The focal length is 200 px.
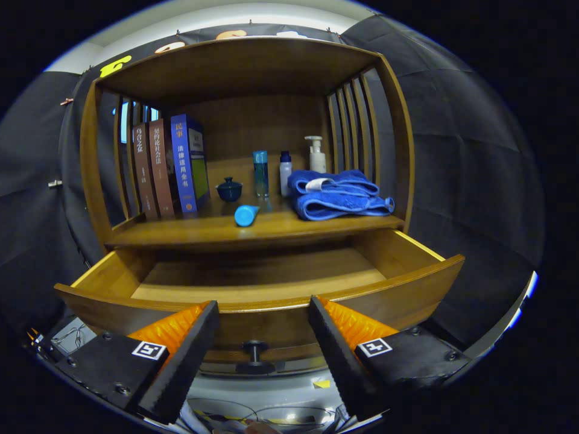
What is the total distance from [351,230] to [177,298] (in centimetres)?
31.5

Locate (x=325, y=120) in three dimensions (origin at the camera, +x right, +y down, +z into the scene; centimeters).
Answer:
(12.9, -36.6, 57.6)

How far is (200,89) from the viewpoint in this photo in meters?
0.403

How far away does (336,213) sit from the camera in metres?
0.328

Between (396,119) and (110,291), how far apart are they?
0.580 meters

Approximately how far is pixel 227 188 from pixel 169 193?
14.5cm

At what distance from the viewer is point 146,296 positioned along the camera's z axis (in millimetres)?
262

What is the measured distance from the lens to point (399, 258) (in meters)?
0.292

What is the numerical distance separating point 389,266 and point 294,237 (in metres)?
0.194

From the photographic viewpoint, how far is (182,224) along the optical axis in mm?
337

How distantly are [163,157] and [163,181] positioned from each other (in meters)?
0.068

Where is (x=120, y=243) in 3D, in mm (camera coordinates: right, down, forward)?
(-283, 50, 242)

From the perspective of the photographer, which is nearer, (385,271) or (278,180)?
(385,271)

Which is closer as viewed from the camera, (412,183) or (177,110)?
(412,183)

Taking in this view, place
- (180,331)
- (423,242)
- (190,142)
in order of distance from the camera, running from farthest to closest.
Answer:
(423,242), (190,142), (180,331)

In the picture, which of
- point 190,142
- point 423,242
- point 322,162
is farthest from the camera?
point 423,242

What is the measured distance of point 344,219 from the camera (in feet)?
1.077

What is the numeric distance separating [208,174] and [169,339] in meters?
0.573

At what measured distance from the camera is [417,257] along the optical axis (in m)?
0.248

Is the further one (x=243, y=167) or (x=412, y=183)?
(x=243, y=167)

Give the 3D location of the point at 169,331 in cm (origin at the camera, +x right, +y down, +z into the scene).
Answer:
(-6.4, 7.4, 7.7)

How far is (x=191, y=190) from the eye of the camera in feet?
1.362

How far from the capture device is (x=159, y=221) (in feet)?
1.182
